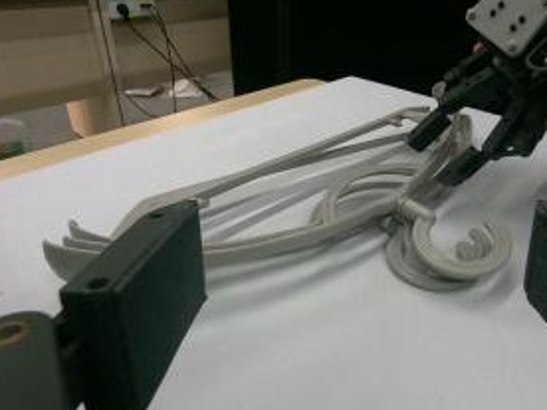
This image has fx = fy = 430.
The distance from the camera to the spot at (460, 206) is 0.361 meters.
Seen from the camera, the spot at (349, 365) lies at a depth of 0.232 meters.
In this photo, of the spot at (409, 272) and the spot at (264, 147), the one closer to the camera is the spot at (409, 272).
The distance between the lens and the spot at (125, 44) is 1.641 meters.
Between the spot at (462, 294) and the spot at (217, 367), the one lying at greater depth is the spot at (462, 294).
